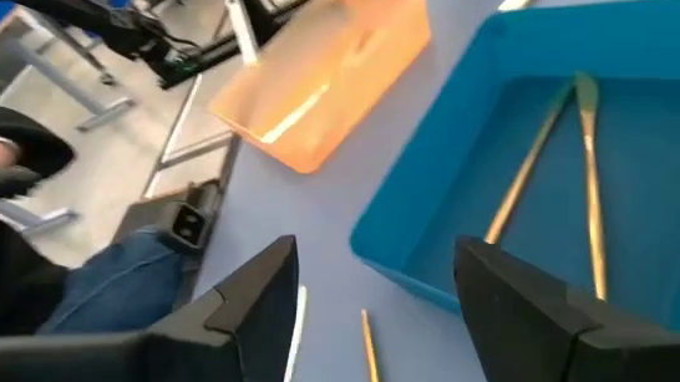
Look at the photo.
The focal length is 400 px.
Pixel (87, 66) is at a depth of 4188 mm.
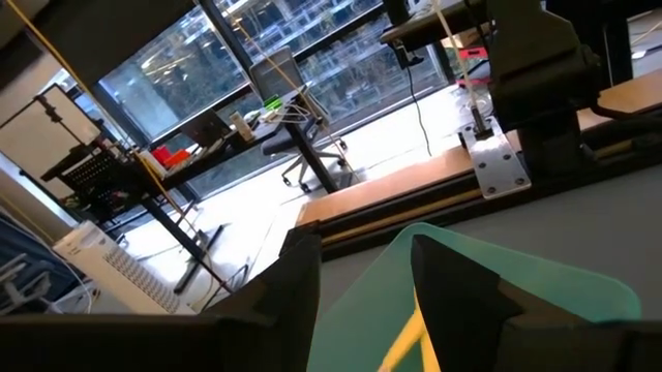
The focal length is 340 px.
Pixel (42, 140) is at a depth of 3040 mm.
